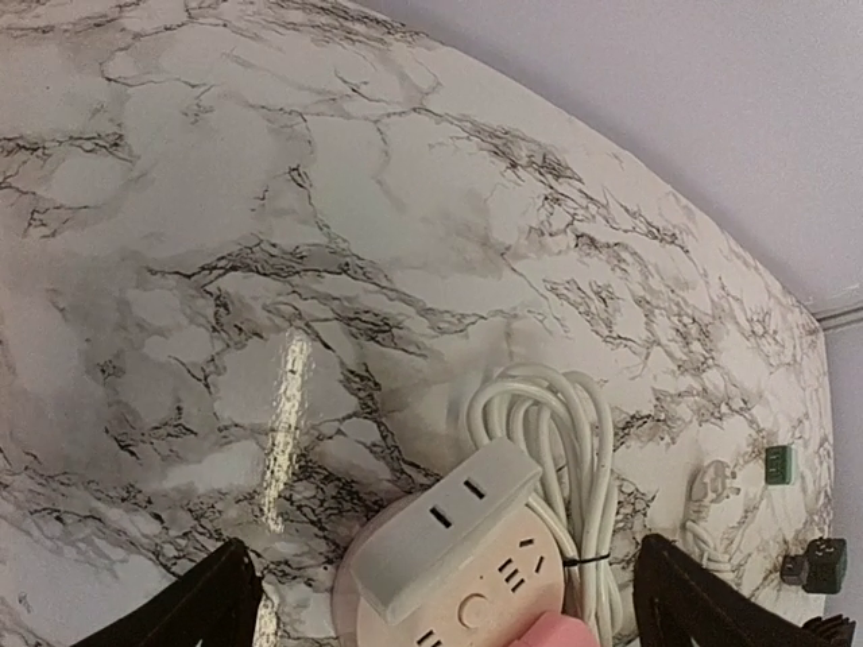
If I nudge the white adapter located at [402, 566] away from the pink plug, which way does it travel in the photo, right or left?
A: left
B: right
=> A: left
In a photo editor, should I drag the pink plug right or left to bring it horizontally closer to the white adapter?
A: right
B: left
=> B: left
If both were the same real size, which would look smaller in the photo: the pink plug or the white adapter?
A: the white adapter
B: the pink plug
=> B: the pink plug
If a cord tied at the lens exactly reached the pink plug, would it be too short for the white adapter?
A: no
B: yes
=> A: no
